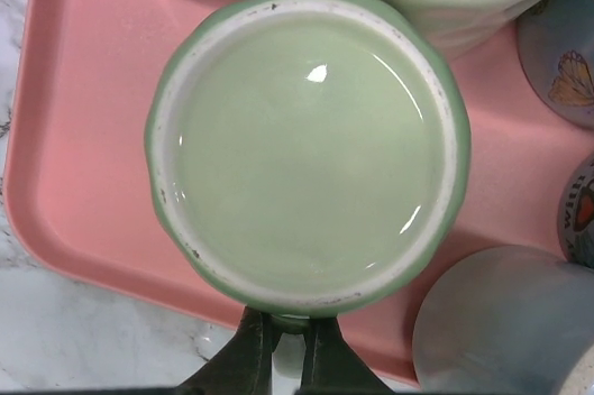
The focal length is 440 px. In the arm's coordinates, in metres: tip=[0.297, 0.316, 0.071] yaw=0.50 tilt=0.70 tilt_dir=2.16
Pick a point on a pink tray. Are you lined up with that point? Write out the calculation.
Pink tray: at (101, 40)
Going straight down, the gripper lands at: (297, 311)
Gap right in the picture ≈ -0.086 m
Gap up in the picture ≈ 0.102 m
Picture right, in the arm's axes = (cos(yaw), sin(yaw)) = (cos(0.50), sin(0.50)) = (0.878, 0.479)
Picture up, in the arm's axes = (-sin(yaw), cos(yaw)) = (-0.479, 0.878)
Move = gap right × picture right + gap up × picture up = -0.086 × (0.878, 0.479) + 0.102 × (-0.479, 0.878) = (-0.124, 0.048) m
New position = tip + move = (0.297, 0.316) + (-0.124, 0.048) = (0.173, 0.364) m
Distance to move = √((-0.124)² + 0.048²) = 0.133 m
Lined up (within 0.02 m)? 0.133 ≥ 0.02, so no
